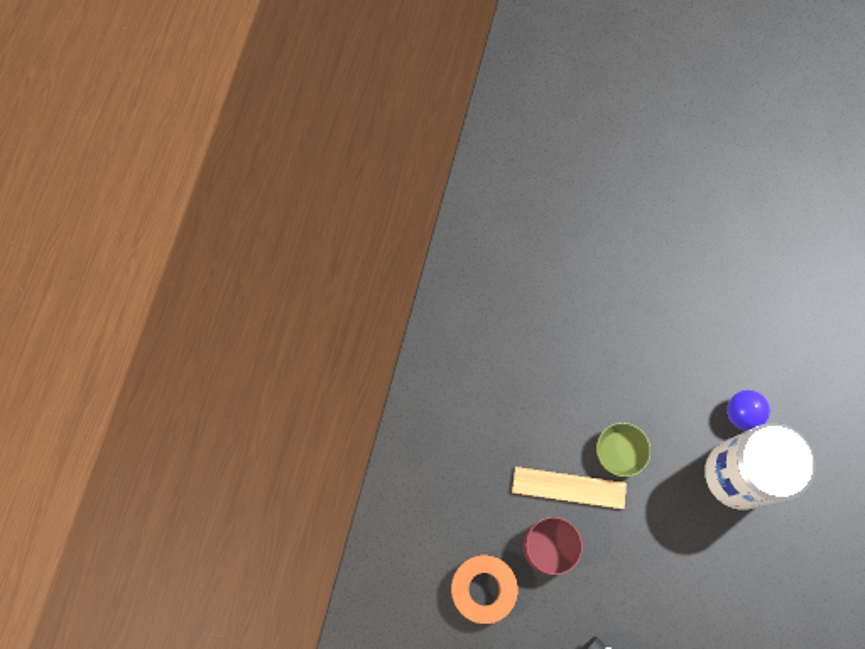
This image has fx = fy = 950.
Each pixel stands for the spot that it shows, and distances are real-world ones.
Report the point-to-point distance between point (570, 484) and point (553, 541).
About 6.2 cm.
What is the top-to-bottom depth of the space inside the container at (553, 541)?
About 2.8 cm.
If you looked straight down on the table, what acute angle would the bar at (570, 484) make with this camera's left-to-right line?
About 8 degrees.
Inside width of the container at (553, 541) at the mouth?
About 5.4 cm.
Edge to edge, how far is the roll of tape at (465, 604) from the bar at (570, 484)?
About 6.9 cm.
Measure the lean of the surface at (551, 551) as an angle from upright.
About 90 degrees.
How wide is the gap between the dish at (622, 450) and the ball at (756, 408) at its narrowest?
About 9.1 cm.
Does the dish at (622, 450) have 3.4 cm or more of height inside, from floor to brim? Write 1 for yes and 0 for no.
0
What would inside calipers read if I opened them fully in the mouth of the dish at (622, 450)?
About 5.4 cm.
